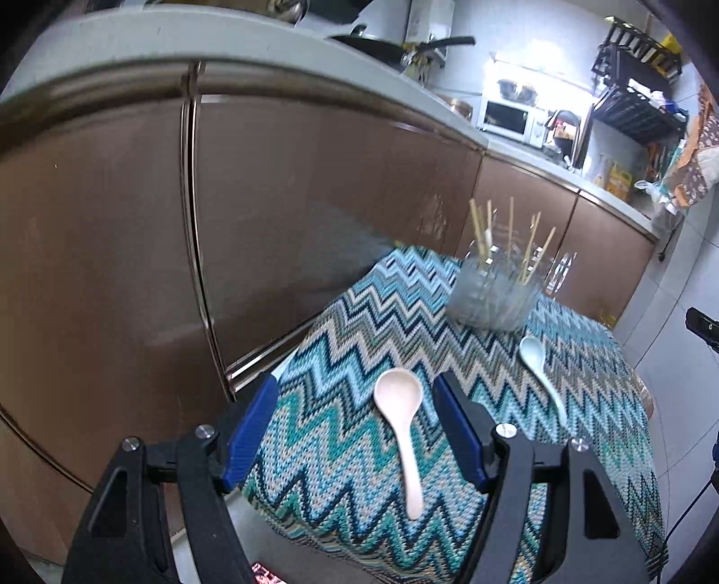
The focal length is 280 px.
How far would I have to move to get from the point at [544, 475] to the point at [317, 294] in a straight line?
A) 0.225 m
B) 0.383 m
B
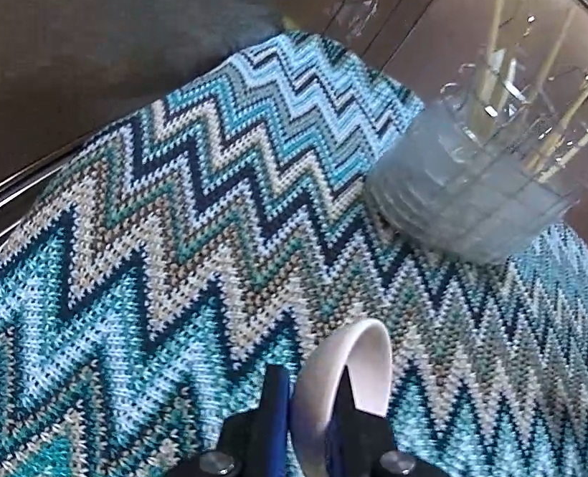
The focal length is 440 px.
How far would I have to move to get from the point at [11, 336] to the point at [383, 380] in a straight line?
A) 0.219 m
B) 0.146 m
B
